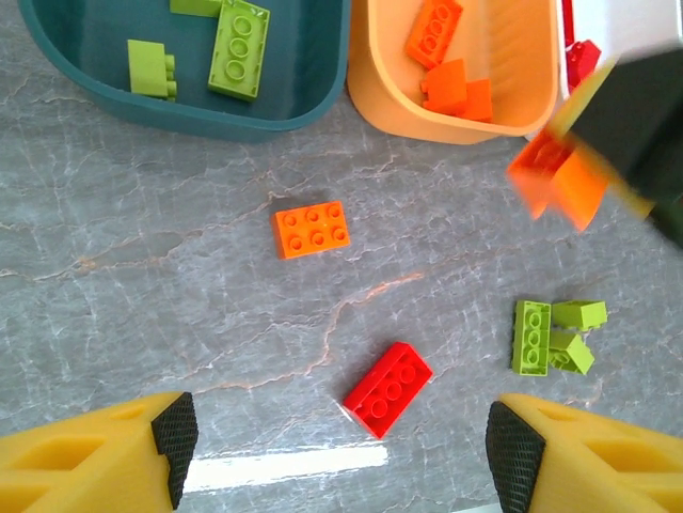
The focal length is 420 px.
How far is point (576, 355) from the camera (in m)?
0.36
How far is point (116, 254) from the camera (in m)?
0.26
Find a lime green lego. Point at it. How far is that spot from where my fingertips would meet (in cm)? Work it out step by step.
Where the fingertips would meet: at (341, 413), depth ≈ 9.4 cm
Lime green lego: at (242, 21), depth ≈ 28.2 cm
Forward = object depth - fingertip depth = 28.2 - 9.4 = 18.8 cm
Right of the fingertips ≈ -6.5 cm
Down from the fingertips ≈ -19.4 cm
Total distance = √(forward² + right² + down²) = √(18.8² + (-6.5)² + (-19.4)²) = 27.8 cm
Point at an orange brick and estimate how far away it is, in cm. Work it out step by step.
Pixel: (306, 230)
Edge pixels: (274, 237), (345, 222)
Size in the image = √((345 - 274)² + (237 - 222)²) = 73 px
Actual size ≈ 5.1 cm
Depth = focal length × actual size / size in the image = 420 × 5.1 / 73 = 29.3 cm
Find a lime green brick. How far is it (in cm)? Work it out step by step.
Pixel: (531, 315)
Edge pixels: (529, 375), (533, 302)
Size in the image = √((533 - 529)² + (375 - 302)²) = 73 px
Actual size ≈ 6.5 cm
Depth = focal length × actual size / size in the image = 420 × 6.5 / 73 = 37.4 cm
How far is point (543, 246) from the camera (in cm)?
39.5
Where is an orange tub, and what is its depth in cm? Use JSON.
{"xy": [506, 37], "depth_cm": 35.9}
